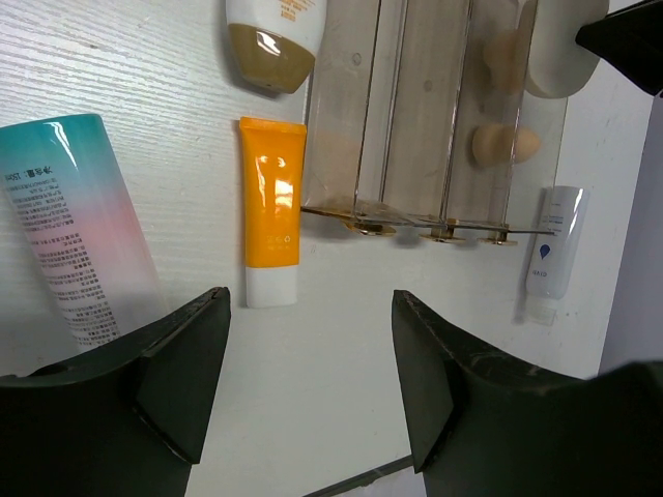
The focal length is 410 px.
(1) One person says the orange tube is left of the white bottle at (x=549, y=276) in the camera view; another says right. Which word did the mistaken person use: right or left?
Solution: right
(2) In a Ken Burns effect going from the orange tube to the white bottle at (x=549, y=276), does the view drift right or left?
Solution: right
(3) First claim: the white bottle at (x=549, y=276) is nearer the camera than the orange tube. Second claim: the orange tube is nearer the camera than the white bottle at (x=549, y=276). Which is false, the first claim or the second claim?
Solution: the first claim
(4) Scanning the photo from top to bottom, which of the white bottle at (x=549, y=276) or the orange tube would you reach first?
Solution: the orange tube
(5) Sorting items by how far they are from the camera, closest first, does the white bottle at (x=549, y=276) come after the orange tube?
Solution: yes
